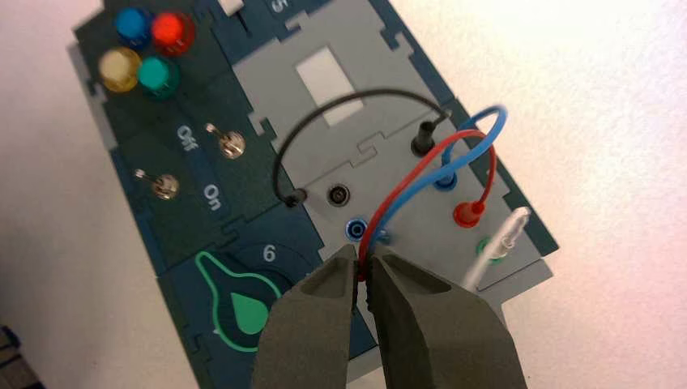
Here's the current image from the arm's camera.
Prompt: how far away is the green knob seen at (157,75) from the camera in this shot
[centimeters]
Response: The depth is 22.9 cm.

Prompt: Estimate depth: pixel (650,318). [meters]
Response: I'd say 0.231 m.

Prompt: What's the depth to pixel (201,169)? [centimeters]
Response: 22.1 cm.

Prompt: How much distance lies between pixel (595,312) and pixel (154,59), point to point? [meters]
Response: Estimated: 0.349 m.

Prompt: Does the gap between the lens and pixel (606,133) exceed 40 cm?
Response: nope

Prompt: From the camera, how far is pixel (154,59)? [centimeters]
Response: Somewhere near 23.0 cm.

